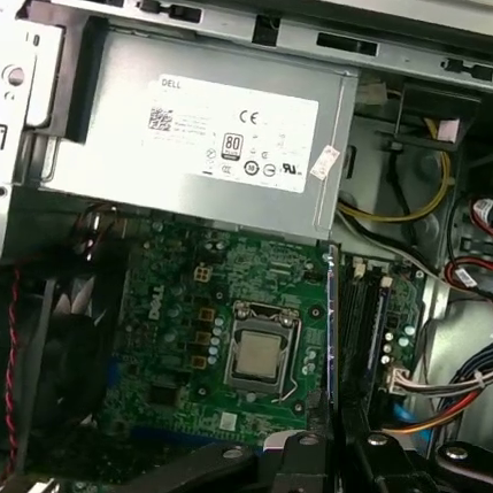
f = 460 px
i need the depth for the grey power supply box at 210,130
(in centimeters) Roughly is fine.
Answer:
21 centimeters.
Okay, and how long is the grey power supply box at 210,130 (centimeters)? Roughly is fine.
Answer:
12 centimeters.
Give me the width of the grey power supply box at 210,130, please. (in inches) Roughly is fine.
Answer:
3 inches.
